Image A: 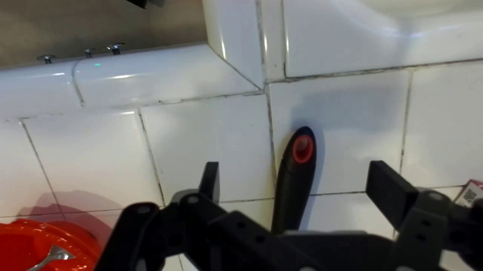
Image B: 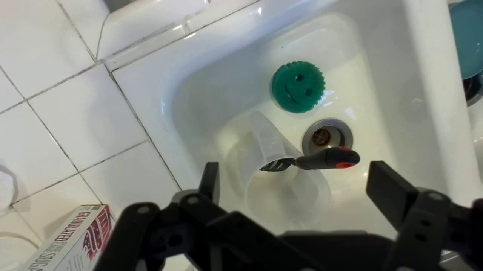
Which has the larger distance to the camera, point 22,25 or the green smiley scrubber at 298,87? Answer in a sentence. As for point 22,25 and the green smiley scrubber at 298,87, the farther away is the green smiley scrubber at 298,87.
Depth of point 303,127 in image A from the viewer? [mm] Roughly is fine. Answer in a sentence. Point 303,127 in image A has a depth from the camera of 231 mm.
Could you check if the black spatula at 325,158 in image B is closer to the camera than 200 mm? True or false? False.
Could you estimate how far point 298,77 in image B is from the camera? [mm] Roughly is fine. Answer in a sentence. The range from the camera to point 298,77 in image B is 524 mm.
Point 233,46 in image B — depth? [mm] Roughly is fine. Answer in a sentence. Measured from the camera, point 233,46 in image B is 346 mm away.
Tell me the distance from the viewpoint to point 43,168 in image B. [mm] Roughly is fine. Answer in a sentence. The photo places point 43,168 in image B at a depth of 380 mm.
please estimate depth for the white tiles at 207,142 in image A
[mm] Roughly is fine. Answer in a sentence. From the lens, the white tiles at 207,142 in image A is about 246 mm away.
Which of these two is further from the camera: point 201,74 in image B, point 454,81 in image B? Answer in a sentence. Comparing point 454,81 in image B and point 201,74 in image B, the more distant object is point 201,74 in image B.
